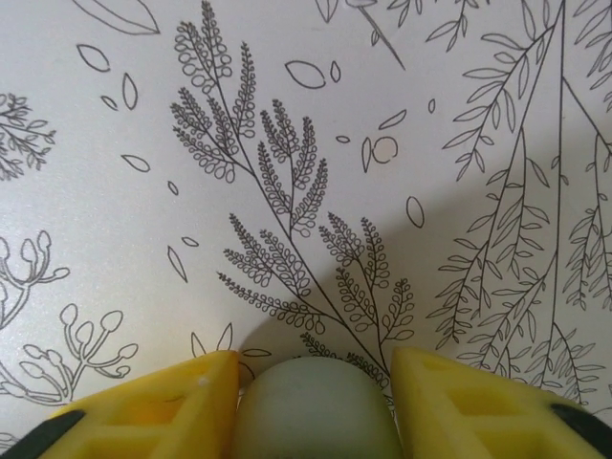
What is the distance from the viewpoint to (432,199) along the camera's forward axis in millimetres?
88

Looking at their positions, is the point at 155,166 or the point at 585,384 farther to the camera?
the point at 585,384

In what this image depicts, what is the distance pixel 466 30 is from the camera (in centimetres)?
7.9

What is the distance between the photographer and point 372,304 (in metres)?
0.093

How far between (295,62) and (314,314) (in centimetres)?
5.8

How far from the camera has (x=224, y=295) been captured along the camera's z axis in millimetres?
89

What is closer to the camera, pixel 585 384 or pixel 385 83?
pixel 385 83

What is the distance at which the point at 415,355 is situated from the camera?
8.3cm

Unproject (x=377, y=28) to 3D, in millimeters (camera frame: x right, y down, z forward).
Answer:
(14, -42, 77)

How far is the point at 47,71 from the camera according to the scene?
73 millimetres

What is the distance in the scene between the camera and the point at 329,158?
0.273ft

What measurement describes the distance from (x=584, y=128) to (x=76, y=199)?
11.7cm

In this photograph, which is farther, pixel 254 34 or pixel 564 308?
pixel 564 308

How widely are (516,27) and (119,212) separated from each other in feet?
0.314

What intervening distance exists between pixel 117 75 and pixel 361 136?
0.171ft

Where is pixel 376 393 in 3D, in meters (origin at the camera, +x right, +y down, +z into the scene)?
(0.015, 0.037, 0.084)

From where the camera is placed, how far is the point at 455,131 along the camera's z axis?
0.084 m

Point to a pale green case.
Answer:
[316, 416]
